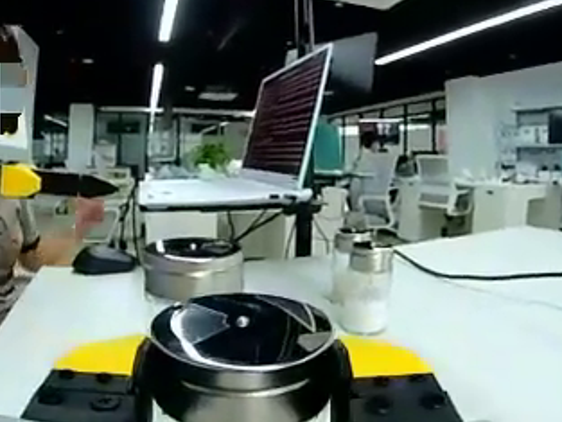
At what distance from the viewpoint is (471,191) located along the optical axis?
3.334 meters

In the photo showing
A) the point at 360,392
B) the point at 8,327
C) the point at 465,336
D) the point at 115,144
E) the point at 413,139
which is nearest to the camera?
the point at 360,392

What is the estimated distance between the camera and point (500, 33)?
395.4 centimetres

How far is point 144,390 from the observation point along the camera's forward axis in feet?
0.279

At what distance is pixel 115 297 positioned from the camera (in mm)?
429

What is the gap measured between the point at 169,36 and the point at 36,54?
1.810 m

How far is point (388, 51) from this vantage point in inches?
176.76

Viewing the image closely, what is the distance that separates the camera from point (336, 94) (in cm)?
187.7

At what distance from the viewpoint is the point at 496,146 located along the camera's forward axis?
491.3 centimetres

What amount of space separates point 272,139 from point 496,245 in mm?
561

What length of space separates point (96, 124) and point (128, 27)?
1485 millimetres

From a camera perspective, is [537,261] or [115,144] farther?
[115,144]

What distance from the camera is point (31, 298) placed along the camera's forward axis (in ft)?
1.218

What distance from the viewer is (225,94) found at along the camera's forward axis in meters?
5.040

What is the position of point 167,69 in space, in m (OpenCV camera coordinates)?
(-1.576, -1.983, 4.870)

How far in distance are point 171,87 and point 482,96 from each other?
460.7cm

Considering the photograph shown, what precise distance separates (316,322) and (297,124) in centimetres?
55.8

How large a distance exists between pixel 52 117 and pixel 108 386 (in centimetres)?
545.8

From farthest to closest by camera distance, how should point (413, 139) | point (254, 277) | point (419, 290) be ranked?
point (413, 139) → point (254, 277) → point (419, 290)

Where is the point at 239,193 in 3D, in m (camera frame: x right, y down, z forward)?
(-0.067, -0.029, 0.612)

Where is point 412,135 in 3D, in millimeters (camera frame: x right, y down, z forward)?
(2018, -1105, 5456)

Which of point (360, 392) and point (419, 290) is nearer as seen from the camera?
point (360, 392)

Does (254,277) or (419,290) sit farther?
(254,277)
